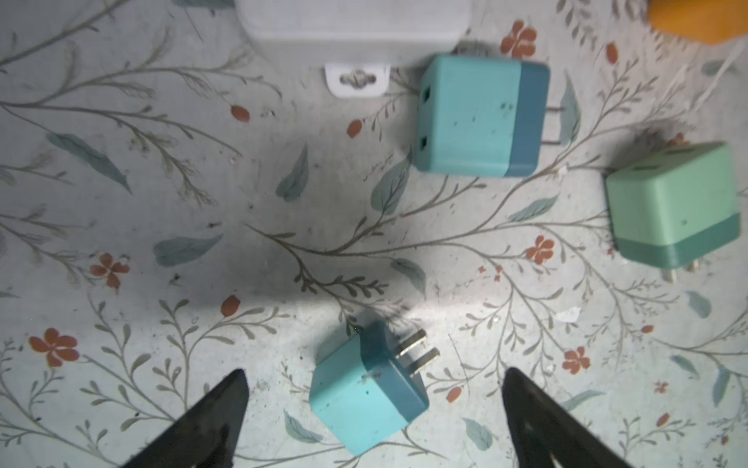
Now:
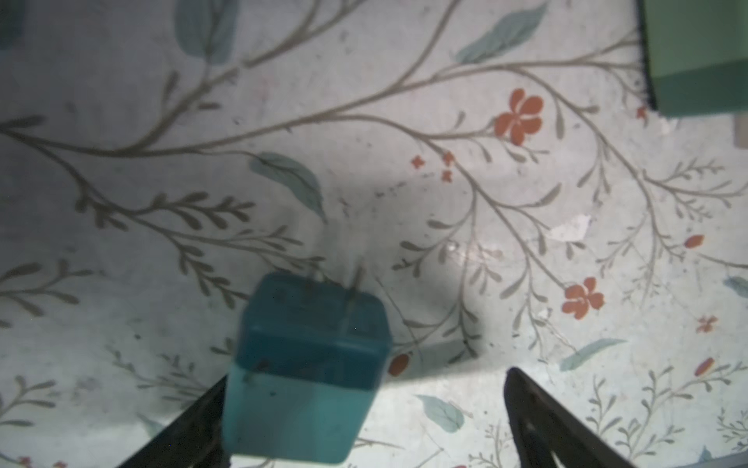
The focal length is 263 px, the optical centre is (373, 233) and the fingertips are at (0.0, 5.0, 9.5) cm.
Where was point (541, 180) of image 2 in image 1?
[551, 285]
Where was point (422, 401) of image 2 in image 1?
[466, 423]
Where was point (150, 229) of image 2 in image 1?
[329, 294]
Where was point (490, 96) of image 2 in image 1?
[525, 238]
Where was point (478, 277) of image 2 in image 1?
[510, 339]
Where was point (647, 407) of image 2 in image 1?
[623, 447]
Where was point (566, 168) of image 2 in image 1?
[566, 279]
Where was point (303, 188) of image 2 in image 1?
[416, 278]
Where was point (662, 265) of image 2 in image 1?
[627, 342]
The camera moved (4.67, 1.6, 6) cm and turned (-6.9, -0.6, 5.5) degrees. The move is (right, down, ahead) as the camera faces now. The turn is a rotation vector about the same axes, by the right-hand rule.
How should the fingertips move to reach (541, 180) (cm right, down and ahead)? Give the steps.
In image 1: (551, 285)
Lens distortion: small, but non-square pixels can throw off triangulation
Depth by eye ≈ 8.8 cm
Right of the camera = (x - centre x) · depth / focal length = (541 - 373) · 8.8 / 263 = 5.6 cm
Down from the camera = (y - centre y) · depth / focal length = (180 - 233) · 8.8 / 263 = -1.8 cm
From the fingertips = (right, down, depth) - fingertips = (5.6, -1.8, 8.8) - (0.0, 5.0, 9.5) = (5.6, -6.8, -0.7) cm
Between the fingers? no
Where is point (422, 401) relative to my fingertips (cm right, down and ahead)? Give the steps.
In image 1: (466, 423)
Lens distortion: small
Corrected for the turn = (466, 423) rotated by (6.9, 0.6, -5.5) degrees = (477, 370)
Disparity in x = 477 - 422 = 55 px
Pixels from centre = 477 - 373 = 104 px
Depth = (focal length · move right - pixels from centre · move ahead) / disparity = (263 · 4.67 - 104 · 6) / 55 = (1228.21 - 624) / 55 = 604.21 / 55 = 11.0 cm
Right of the camera ≈ 2.1 cm
Down from the camera ≈ 6.6 cm
From the fingertips = (right, down, depth) - fingertips = (2.1, 6.6, 11.0) - (0.0, 5.0, 9.5) = (2.1, 1.6, 1.5) cm
Between the fingers? no
